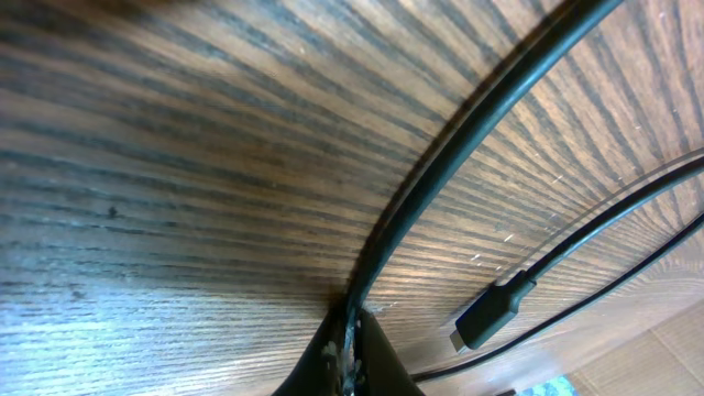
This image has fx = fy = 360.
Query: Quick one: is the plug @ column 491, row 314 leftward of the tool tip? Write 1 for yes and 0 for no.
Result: 0
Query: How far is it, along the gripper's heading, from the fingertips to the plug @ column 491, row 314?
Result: The plug @ column 491, row 314: 1.0 inches.
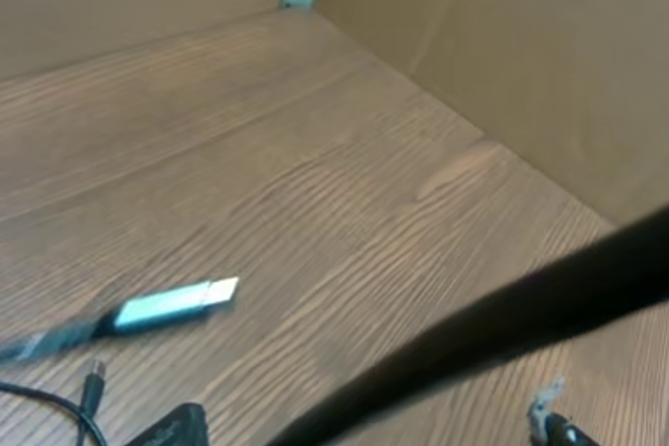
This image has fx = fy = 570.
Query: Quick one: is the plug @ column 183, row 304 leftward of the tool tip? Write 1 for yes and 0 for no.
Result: 1
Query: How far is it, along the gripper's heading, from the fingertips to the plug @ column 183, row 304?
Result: The plug @ column 183, row 304: 13.4 inches.
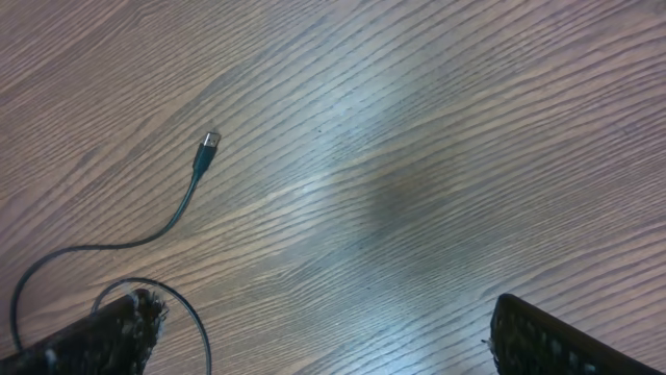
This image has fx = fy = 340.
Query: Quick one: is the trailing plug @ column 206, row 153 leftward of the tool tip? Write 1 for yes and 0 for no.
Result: 1
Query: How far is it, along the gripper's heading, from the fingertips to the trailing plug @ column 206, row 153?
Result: The trailing plug @ column 206, row 153: 9.1 inches.
